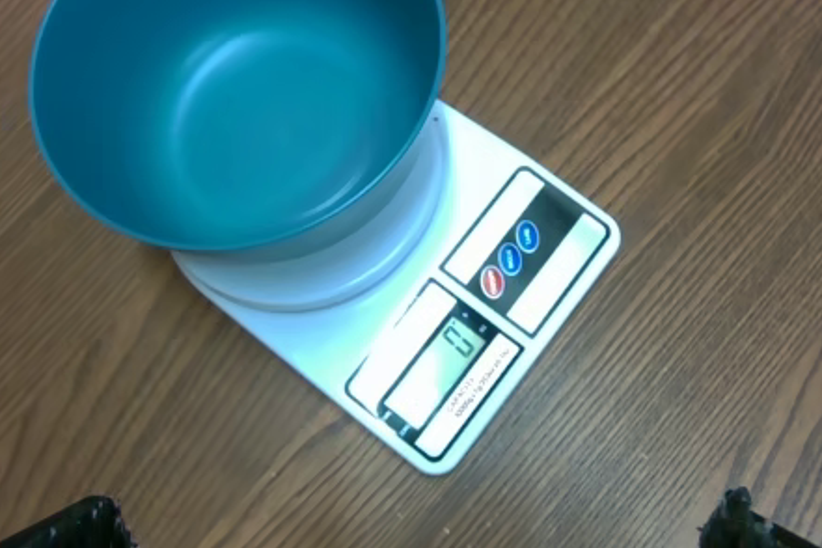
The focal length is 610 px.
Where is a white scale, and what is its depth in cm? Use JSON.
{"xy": [412, 315], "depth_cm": 28.4}
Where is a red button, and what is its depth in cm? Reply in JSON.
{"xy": [491, 276], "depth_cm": 28.8}
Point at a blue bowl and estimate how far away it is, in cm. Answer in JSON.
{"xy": [235, 95], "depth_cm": 29.5}
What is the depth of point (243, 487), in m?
0.292
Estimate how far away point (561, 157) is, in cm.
32.0
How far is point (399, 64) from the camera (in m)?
0.278
